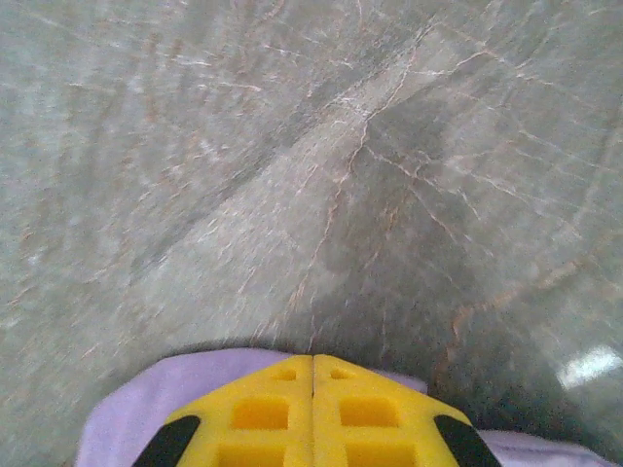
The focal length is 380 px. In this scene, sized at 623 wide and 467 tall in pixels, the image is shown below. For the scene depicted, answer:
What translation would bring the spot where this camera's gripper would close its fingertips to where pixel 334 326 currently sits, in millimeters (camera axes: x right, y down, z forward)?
(7, 5, 64)

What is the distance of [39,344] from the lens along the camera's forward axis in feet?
0.640

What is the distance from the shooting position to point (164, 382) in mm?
172

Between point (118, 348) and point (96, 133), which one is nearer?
point (96, 133)

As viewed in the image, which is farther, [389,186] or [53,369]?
[53,369]

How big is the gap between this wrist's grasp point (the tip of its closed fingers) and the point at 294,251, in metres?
0.066

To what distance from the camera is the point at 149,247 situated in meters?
0.167

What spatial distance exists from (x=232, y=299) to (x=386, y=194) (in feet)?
0.261

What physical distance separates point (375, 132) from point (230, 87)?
0.187ft

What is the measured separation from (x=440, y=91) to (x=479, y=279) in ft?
0.226

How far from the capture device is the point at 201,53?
0.142 meters

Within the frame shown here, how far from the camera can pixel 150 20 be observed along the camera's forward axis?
0.468ft

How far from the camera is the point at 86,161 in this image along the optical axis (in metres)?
0.163

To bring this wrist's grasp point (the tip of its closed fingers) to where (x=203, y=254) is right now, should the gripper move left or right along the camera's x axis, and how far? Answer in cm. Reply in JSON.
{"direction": "left", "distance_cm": 4.8}

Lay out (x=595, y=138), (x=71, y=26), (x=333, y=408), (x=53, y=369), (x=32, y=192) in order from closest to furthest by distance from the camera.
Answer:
(x=333, y=408)
(x=595, y=138)
(x=71, y=26)
(x=32, y=192)
(x=53, y=369)

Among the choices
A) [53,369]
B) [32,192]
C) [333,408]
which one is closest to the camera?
[333,408]

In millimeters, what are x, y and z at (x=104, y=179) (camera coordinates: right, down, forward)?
(-91, -22, 163)

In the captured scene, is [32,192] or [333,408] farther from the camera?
[32,192]

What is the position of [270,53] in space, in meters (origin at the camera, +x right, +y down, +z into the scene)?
(-0.016, -0.064, 0.137)

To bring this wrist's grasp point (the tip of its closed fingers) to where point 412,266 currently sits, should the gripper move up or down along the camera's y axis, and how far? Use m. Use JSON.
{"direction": "up", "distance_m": 0.022}

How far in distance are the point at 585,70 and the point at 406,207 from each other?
0.070m

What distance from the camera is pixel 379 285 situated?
0.489 ft

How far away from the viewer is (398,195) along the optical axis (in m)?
0.139

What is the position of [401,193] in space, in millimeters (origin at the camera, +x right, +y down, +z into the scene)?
(31, -14, 139)

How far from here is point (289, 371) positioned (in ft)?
0.265

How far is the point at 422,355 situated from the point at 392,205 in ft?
0.205

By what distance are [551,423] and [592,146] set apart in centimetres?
10.7
